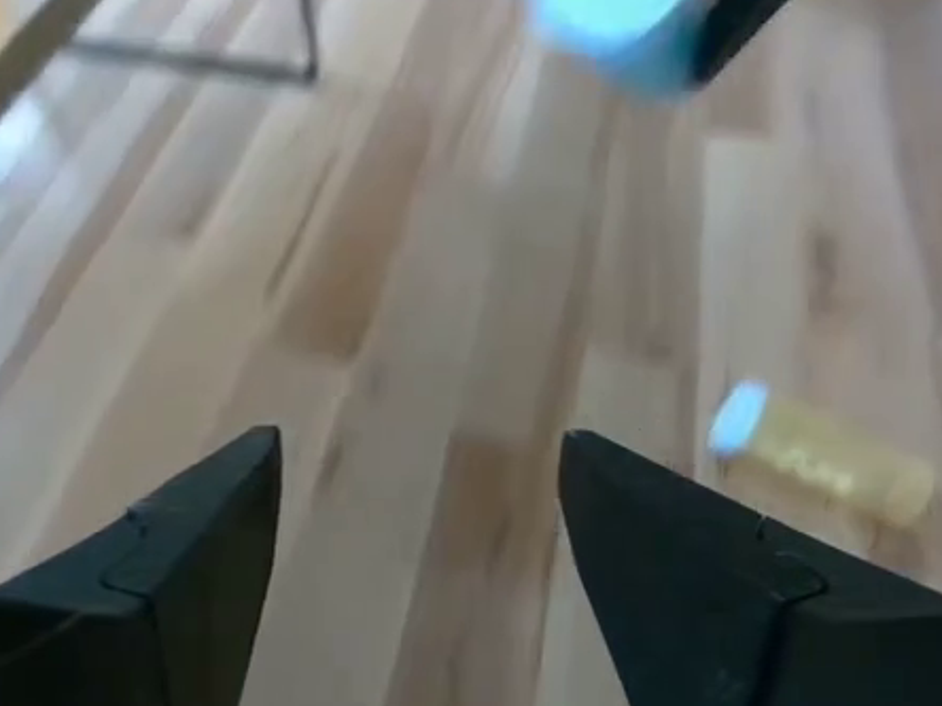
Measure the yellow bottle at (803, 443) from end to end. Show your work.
True size: about 7.6 cm
Opposite edges: (719, 411), (933, 494)
Apparent size = sqrt((933 - 719)^2 + (494 - 411)^2) = 230 px
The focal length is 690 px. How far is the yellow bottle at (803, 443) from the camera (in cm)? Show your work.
Depth = focal length * true size / apparent size = 690 * 7.6 / 230 = 22.8 cm
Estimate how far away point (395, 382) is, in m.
0.273
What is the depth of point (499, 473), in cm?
25.1
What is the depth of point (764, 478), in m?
0.244
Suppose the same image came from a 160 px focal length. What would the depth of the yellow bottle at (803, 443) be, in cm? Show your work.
Depth = focal length * true size / apparent size = 160 * 7.6 / 230 = 5.3 cm
